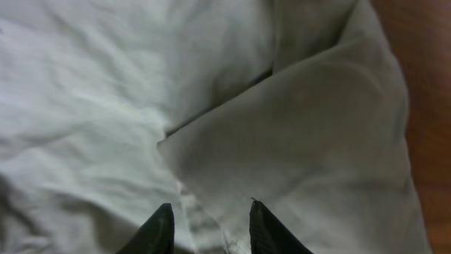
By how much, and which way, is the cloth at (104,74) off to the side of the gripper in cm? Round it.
left 6 cm
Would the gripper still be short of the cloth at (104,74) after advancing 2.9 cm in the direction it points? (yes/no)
yes
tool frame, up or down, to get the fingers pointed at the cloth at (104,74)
up
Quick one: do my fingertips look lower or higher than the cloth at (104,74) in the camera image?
lower
